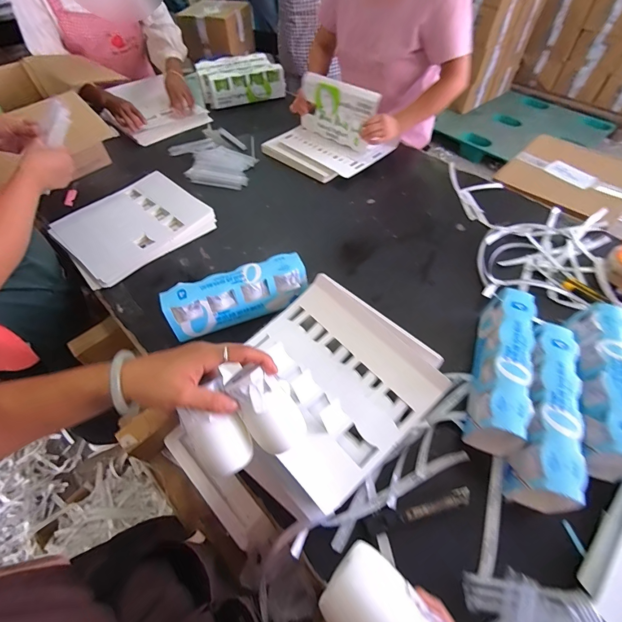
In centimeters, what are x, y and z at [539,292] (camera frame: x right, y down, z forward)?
(49.2, -4.0, 72.5)

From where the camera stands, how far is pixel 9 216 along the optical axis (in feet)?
1.833

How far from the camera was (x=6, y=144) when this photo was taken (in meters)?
0.658

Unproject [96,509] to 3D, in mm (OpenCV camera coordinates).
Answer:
(-644, 597, 1011)

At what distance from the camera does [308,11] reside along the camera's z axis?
5.484 feet

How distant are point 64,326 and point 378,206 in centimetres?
80.5

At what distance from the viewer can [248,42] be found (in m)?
1.981

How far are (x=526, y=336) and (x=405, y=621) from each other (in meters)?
0.449

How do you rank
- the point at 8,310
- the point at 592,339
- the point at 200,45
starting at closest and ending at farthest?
the point at 592,339 < the point at 8,310 < the point at 200,45

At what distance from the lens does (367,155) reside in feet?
3.234

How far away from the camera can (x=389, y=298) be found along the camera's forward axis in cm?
72.2

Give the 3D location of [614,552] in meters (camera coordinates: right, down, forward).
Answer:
(0.385, 0.307, 0.427)

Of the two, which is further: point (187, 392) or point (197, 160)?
point (197, 160)

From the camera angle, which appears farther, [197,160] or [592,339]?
[197,160]

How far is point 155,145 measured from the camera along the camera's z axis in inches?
43.20

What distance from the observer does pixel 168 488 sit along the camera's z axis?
0.629 meters

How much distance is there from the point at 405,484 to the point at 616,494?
0.967 ft

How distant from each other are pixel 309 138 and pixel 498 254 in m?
0.668

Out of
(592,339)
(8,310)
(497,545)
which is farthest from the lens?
(8,310)

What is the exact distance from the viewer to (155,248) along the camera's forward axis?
2.628ft

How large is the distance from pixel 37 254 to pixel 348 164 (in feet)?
2.619

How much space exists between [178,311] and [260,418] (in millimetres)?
338

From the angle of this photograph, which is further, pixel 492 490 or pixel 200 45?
pixel 200 45
